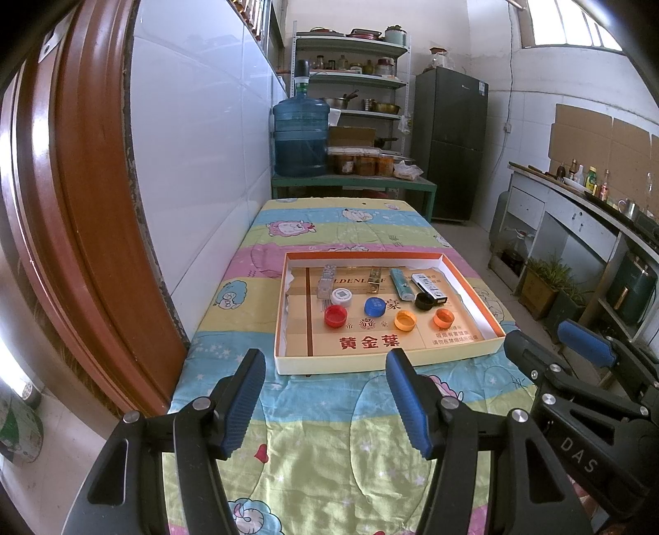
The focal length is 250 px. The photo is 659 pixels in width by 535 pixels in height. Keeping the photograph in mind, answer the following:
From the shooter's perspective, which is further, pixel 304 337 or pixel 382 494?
pixel 304 337

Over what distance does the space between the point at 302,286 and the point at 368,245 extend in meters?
0.201

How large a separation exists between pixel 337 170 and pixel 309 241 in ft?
2.525

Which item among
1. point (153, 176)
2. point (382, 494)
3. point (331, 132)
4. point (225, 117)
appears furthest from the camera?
point (331, 132)

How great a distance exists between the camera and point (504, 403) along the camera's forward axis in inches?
8.87

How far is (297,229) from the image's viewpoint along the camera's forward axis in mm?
602

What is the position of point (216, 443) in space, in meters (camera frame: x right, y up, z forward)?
(-0.032, -0.045, 0.058)

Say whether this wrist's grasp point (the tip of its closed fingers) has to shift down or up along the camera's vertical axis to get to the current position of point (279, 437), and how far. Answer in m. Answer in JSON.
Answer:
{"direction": "down", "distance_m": 0.109}

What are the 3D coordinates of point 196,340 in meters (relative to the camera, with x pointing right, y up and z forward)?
(-0.174, -0.072, 0.302)

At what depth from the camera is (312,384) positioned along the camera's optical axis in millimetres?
259

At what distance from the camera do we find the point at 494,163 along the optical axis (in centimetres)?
177.6

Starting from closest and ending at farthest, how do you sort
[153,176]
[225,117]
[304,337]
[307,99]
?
[153,176] → [304,337] → [225,117] → [307,99]

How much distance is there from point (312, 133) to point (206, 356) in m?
1.077

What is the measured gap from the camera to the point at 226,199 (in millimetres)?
453

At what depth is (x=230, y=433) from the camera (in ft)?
0.215

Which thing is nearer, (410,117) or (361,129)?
(361,129)

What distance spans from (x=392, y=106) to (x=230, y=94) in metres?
1.909

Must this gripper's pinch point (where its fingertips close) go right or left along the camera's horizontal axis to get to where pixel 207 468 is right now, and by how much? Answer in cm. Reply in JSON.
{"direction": "left", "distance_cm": 3.0}

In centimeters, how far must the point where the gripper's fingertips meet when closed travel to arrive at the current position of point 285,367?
14.5

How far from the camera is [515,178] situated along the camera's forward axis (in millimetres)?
1117

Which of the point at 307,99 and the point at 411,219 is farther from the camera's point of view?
the point at 307,99

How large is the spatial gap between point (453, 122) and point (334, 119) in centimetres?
117.7

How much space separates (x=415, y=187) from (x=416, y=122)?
1282mm

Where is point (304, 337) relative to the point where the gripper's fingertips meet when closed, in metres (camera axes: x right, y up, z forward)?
(-0.027, -0.029, 0.184)

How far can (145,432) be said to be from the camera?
0.185 feet

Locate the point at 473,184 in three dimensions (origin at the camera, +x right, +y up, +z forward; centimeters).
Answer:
(140.6, 98.6, 198.4)

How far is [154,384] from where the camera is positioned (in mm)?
215
